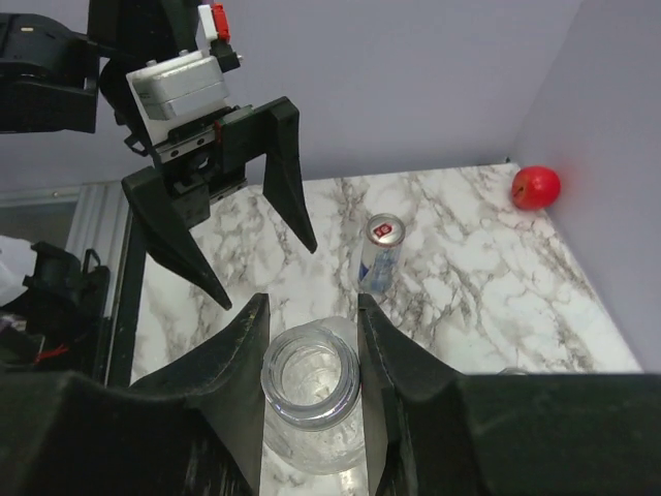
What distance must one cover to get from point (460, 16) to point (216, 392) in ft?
2.23

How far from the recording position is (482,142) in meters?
0.81

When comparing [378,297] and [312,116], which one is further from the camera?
[312,116]

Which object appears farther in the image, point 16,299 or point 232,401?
point 16,299

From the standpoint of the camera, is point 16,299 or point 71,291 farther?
point 71,291

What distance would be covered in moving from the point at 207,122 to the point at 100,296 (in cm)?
44.2

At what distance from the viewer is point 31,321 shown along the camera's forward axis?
0.49m

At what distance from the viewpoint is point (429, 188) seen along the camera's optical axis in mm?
765

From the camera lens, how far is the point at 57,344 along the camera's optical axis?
0.55 meters

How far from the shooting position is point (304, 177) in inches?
31.91

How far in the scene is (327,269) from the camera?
0.65 meters

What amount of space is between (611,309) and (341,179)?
1.629 ft

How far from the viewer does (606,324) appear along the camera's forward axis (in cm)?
61.2

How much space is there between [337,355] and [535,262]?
642 millimetres

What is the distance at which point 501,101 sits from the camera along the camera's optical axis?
2.422 ft

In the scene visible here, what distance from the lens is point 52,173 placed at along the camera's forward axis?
70.8cm

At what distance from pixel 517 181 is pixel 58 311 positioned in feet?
2.40

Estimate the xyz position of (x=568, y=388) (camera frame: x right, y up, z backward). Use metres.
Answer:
(0.019, -0.011, -0.033)

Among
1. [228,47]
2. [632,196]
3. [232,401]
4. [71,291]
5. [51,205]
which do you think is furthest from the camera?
[51,205]

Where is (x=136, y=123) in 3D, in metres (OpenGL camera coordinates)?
(-0.151, 0.097, -0.308)

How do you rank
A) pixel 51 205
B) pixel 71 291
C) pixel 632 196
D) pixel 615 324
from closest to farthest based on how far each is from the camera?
pixel 71 291 < pixel 632 196 < pixel 615 324 < pixel 51 205

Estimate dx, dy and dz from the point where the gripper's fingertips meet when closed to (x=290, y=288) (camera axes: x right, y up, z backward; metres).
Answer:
(-0.060, -0.040, -0.480)

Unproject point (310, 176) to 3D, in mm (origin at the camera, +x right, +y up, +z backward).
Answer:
(-46, 148, -812)

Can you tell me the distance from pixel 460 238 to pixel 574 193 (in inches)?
7.97

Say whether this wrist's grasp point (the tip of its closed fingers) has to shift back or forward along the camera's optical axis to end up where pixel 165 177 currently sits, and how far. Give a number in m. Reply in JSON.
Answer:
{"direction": "forward", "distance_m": 0.142}

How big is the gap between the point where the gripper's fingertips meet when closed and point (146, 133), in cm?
23.4

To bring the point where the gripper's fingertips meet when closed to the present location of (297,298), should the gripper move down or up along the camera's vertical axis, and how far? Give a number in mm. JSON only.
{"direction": "down", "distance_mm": 53}
